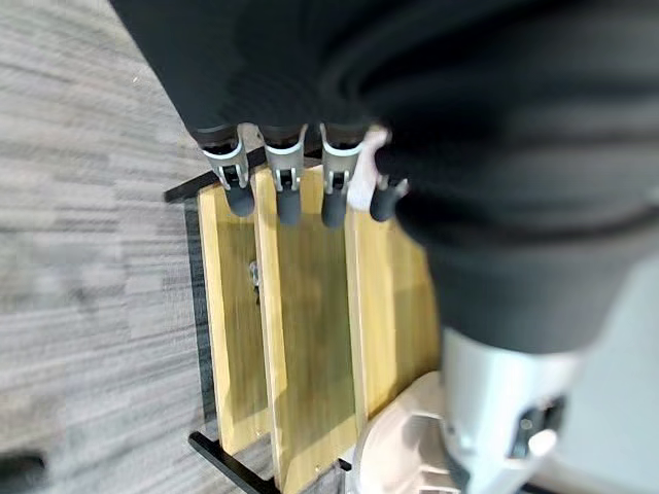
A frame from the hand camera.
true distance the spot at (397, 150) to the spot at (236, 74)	3.9cm
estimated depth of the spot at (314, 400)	59.3cm
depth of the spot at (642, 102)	4.4cm
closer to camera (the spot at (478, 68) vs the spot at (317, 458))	the spot at (478, 68)
